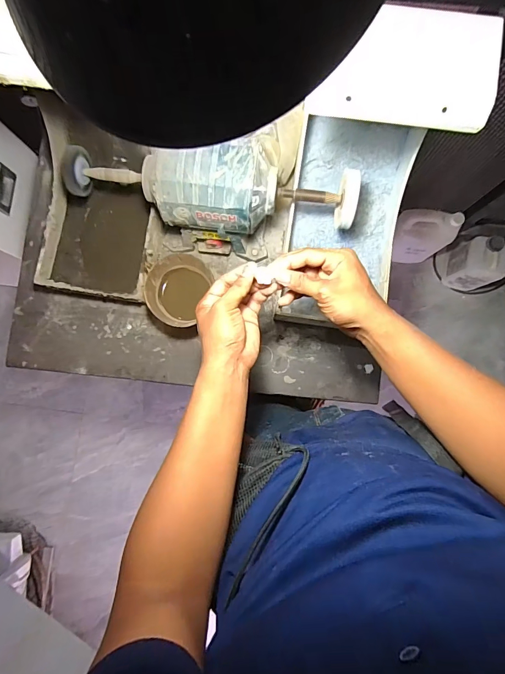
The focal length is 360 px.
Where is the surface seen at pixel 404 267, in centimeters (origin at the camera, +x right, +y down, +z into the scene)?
(57.7, -26.3, 138.8)

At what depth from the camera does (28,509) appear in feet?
4.38

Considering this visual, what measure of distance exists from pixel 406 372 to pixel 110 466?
4.419ft

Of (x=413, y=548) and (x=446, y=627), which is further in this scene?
(x=413, y=548)

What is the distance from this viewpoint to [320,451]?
0.42 meters

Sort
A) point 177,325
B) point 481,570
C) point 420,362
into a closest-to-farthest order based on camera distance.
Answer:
1. point 481,570
2. point 420,362
3. point 177,325

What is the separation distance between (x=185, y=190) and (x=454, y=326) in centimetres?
115.8

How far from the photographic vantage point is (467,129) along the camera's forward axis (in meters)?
0.38

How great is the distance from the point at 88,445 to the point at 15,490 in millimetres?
302

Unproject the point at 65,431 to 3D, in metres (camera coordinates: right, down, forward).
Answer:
(-0.702, 0.357, 1.369)

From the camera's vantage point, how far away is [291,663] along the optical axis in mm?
219

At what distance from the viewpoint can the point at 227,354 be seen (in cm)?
41.1

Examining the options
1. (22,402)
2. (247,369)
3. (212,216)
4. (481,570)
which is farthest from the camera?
(22,402)

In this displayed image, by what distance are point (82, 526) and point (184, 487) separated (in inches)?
50.21

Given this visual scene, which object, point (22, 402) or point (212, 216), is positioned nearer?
point (212, 216)

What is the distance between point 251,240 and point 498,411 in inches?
18.61

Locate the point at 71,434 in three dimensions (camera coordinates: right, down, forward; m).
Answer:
(-0.680, 0.364, 1.367)

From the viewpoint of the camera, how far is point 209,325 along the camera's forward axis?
42.1 cm

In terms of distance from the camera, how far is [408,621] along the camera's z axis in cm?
22.6

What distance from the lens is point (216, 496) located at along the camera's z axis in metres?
0.39

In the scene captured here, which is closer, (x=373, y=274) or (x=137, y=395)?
(x=373, y=274)

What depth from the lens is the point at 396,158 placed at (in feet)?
2.08
